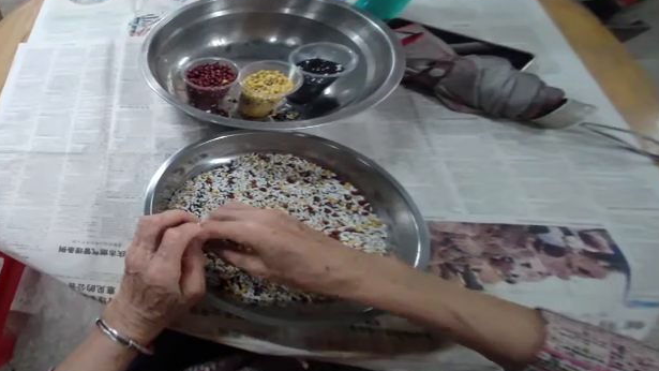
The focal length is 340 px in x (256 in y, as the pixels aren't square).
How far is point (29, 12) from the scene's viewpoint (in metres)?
0.423

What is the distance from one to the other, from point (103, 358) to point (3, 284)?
51.7 cm

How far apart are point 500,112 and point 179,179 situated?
0.366m

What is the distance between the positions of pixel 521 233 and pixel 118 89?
0.467 meters

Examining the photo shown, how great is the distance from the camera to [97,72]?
1.336 feet

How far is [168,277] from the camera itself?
27.2 centimetres

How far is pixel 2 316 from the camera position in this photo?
1.815 feet

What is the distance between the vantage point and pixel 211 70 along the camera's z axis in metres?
0.392

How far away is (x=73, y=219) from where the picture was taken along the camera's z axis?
32.3 cm

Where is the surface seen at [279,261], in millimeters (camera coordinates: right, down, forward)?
(-31, 78, 304)

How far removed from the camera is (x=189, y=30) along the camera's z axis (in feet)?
1.386

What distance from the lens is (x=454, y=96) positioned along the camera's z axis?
54.5 centimetres

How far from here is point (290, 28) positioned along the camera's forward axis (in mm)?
445

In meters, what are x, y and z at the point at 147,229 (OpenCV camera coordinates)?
(-0.131, 0.055, 0.278)

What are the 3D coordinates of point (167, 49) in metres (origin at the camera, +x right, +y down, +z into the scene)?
(-0.166, -0.228, 0.404)

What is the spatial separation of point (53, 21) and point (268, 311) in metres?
0.618
